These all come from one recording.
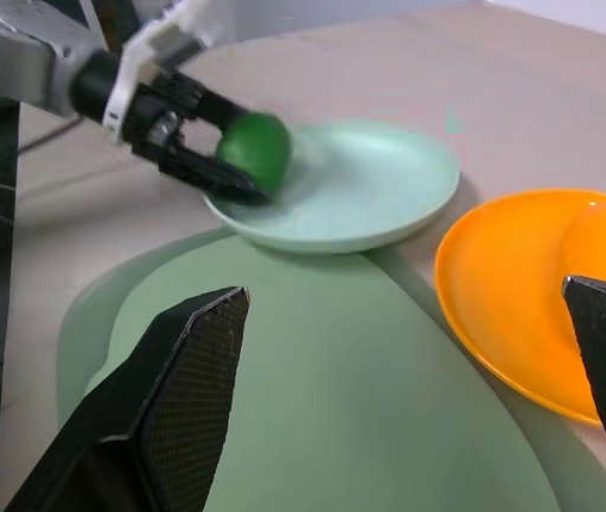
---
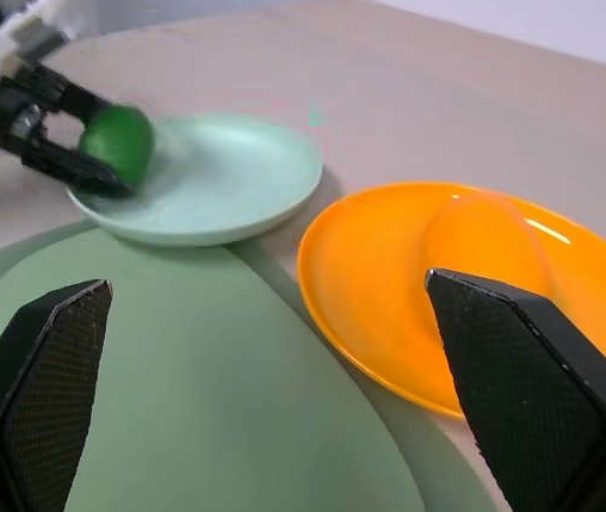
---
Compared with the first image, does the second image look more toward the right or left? Right.
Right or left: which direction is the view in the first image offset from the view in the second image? Left.
